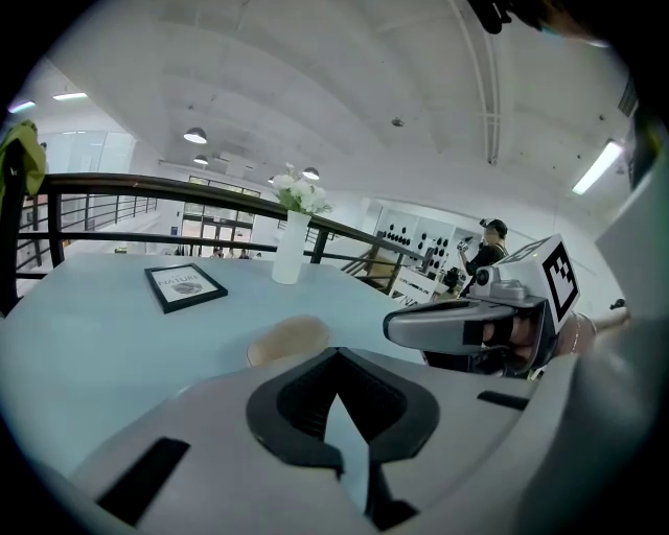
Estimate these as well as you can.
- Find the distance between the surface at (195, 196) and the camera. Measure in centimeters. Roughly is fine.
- Somewhere near 47 cm.
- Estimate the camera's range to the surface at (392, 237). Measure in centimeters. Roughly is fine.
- Looks like 527 cm.
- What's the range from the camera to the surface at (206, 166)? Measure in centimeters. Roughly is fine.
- About 376 cm from the camera.
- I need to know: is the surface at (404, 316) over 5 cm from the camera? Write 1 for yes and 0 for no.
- 1
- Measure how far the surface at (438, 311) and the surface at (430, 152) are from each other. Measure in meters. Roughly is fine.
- Looks like 4.37 m.
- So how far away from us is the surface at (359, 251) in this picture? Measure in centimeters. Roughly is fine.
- Maybe 362 cm.
